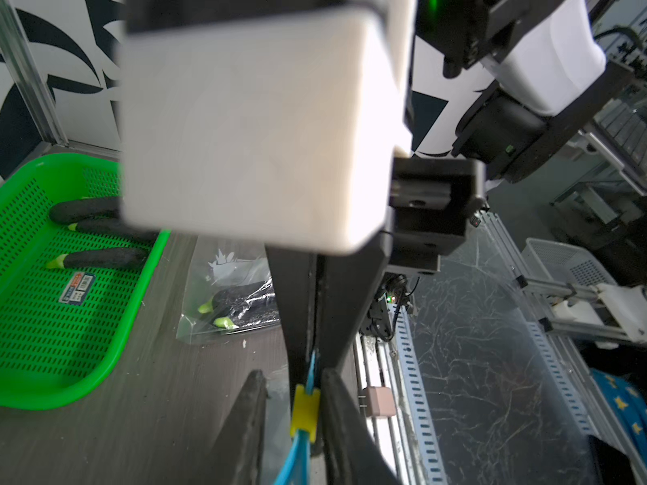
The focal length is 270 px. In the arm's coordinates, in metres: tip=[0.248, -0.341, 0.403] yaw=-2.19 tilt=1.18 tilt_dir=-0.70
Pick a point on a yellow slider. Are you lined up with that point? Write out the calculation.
Yellow slider: pixel (304, 413)
Spot straight below the gripper: (289, 386)
Offset right in the image ≈ 0.005 m
Offset up in the image ≈ -0.007 m
Image right, in the arm's axes = (cos(yaw), sin(yaw)) = (cos(-2.19), sin(-2.19)) = (-0.580, -0.814)
Image up, in the arm's axes = (-sin(yaw), cos(yaw)) = (0.814, -0.580)
Move = offset right × image right + offset up × image up = 0.005 × (-0.580, -0.814) + (-0.007) × (0.814, -0.580) = (-0.009, 0.000) m
Goal = tip + move = (0.248, -0.341) + (-0.009, 0.000) = (0.239, -0.341) m
Length of the move = √((-0.009)² + 0.000²) = 0.009 m
Lined up (within 0.02 m)? 0.009 < 0.02, so yes
